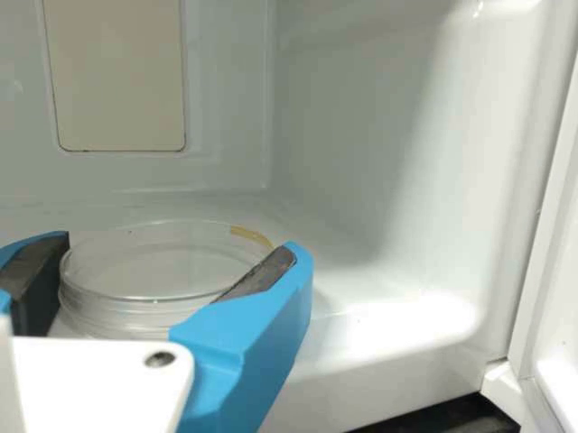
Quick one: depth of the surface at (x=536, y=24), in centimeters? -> 13.6 cm.
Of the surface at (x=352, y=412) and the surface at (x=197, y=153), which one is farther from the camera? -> The surface at (x=197, y=153).
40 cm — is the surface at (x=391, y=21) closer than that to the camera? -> Yes.
